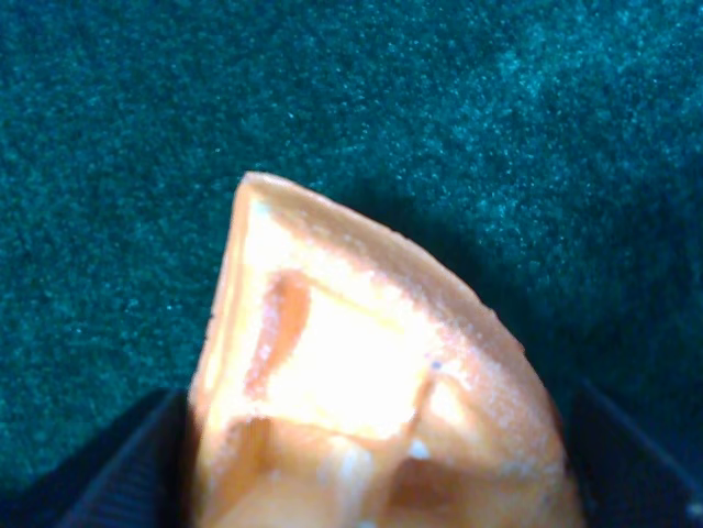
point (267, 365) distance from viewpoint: 9.2 centimetres
